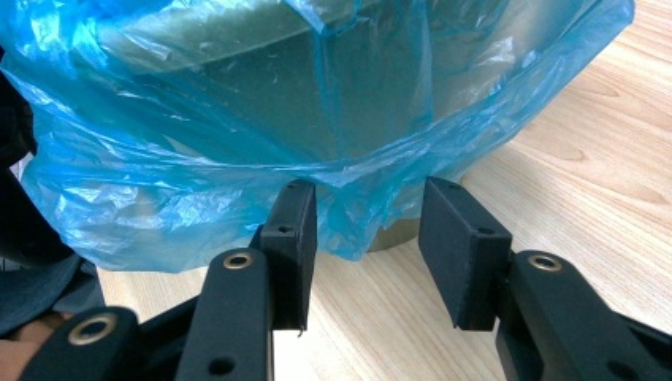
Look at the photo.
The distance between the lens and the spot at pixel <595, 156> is 23.9 cm.
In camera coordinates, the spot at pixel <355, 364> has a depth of 21.2 cm.
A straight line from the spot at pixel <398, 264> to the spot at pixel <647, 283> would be 14.0 cm long.
